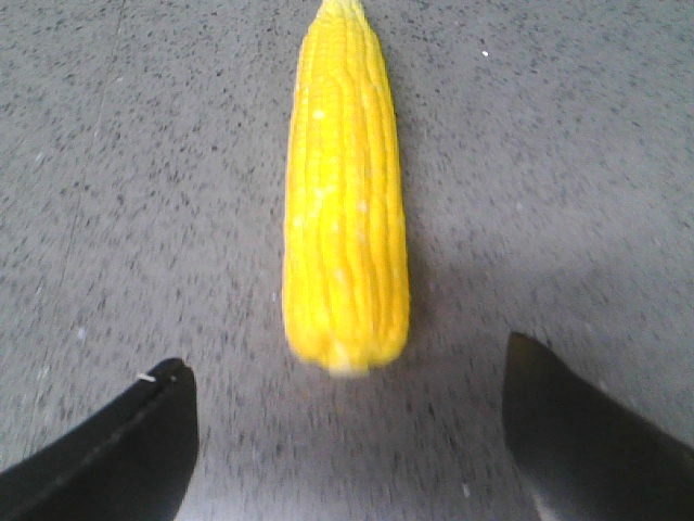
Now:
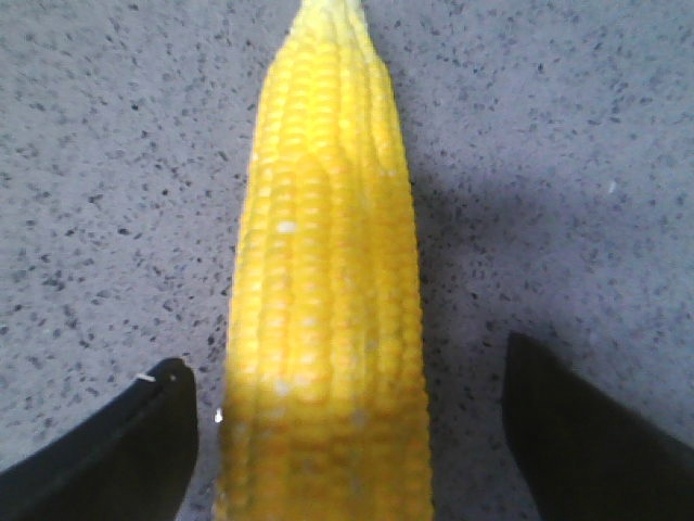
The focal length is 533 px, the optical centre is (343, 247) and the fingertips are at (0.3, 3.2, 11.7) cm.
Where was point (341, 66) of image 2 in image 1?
[347, 30]
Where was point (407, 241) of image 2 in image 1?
[389, 125]
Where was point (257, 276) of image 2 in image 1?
[302, 145]
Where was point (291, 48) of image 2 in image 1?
[317, 23]
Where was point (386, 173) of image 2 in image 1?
[375, 88]
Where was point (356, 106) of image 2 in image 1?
[356, 51]
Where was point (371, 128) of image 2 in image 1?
[366, 64]
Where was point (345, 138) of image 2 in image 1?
[350, 67]
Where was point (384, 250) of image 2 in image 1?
[375, 127]
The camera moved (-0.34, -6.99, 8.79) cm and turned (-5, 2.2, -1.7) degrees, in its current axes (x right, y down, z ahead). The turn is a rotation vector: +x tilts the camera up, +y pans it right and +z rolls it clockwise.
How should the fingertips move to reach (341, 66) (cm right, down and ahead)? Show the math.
Same point in image 1: (347, 30)
Lens distortion: small
Without the rotation = (347, 30) rotated by (5, -2.2, 1.7) degrees = (334, -27)
Shift in y = -27 − 66 = -93 px
Pixels from centre = -27 − 247 = -274 px
Depth = (focal length × move down − pixels from centre × move ahead) / shift = (533 × (-6.99) − (-274) × 8.79) / (-93) = (-3725.67 − (-2408.46)) / (-93) = -1317.21 / (-93) = 14.2 cm
Right of the camera = (x − centre x) × depth / focal length = (341 − 343) × 14.2 / 533 = -0.1 cm
Down from the camera = (y − centre y) × depth / focal length = (66 − 247) × 14.2 / 533 = -4.8 cm
From the fingertips = (right, down, depth) − fingertips = (-0.1, -4.8, 14.2) − (0.3, 3.2, 11.7) = (-0.4, -8.0, 2.5) cm
Is that point where the fingertips would close? no
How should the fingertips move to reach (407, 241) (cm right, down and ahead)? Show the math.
Same point in image 1: (389, 125)
Lens distortion: small
Without the rotation = (389, 125) rotated by (5, -2.2, 1.7) degrees = (374, 76)
Shift in y = 76 − 241 = -165 px
Pixels from centre = 76 − 247 = -171 px
Depth = (focal length × move down − pixels from centre × move ahead) / shift = (533 × (-6.99) − (-171) × 8.79) / (-165) = (-3725.67 − (-1503.09)) / (-165) = -2222.58 / (-165) = 13.5 cm
Right of the camera = (x − centre x) × depth / focal length = (407 − 343) × 13.5 / 533 = 1.6 cm
Down from the camera = (y − centre y) × depth / focal length = (241 − 247) × 13.5 / 533 = -0.2 cm
From the fingertips = (right, down, depth) − fingertips = (1.6, -0.2, 13.5) − (0.3, 3.2, 11.7) = (1.3, -3.4, 1.8) cm
Is that point where the fingertips would close? no
